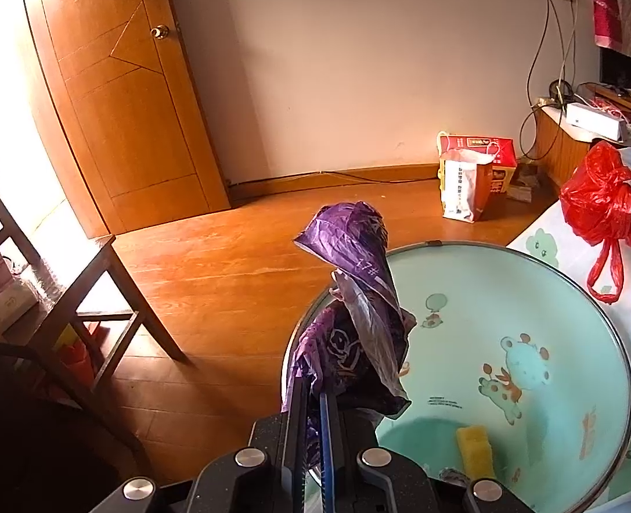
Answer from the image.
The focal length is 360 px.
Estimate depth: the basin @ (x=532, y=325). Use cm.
25.9 cm, roughly.

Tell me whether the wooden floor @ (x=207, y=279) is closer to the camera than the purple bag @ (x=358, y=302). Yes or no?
no

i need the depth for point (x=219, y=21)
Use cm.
Maybe 135.4 cm.

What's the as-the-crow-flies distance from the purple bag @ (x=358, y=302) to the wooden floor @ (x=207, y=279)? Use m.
Roughly 1.290 m.

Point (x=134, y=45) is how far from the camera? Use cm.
128.3 cm.

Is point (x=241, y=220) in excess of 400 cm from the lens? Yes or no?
no

